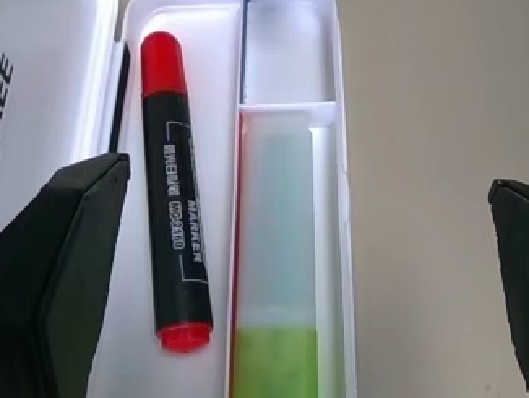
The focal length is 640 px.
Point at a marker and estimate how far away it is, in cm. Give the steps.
Position in the image: (174, 205)
Edges: (148, 193), (197, 190)
Size in pixels = √((197 − 148)² + (193 − 190)²) = 49 px
Physical size ≈ 1.7 cm
Distance = focal length × physical size / size in pixels = 640 × 1.7 / 49 = 22.2 cm
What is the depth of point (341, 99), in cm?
24.1
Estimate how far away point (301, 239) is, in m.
0.219
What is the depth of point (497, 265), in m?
0.211
